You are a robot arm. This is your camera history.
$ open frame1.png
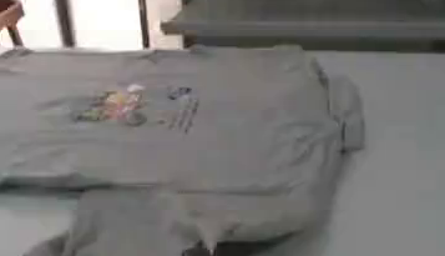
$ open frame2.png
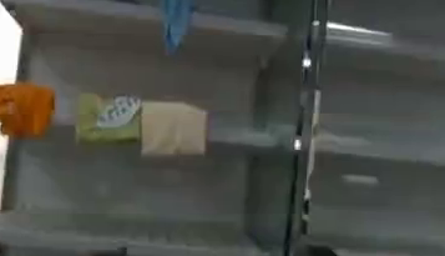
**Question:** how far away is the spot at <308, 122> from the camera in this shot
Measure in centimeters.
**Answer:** 116.1 centimeters

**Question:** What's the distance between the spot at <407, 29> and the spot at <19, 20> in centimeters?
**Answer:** 135.6 centimeters

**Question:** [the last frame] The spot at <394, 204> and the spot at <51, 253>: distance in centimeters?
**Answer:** 134.8 centimeters

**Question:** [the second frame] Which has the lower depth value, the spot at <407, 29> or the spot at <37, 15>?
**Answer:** the spot at <37, 15>

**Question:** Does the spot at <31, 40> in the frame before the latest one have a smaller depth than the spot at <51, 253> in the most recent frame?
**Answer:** no

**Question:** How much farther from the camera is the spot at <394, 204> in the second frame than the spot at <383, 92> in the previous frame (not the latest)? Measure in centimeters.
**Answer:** 113.4 centimeters

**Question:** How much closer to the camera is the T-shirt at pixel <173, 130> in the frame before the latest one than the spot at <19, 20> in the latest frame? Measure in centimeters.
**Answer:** 96.4 centimeters

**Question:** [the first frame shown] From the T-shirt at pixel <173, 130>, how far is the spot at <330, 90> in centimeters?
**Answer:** 21.4 centimeters

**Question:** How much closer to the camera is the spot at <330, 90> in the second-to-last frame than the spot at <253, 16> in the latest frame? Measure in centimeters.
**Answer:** 117.1 centimeters

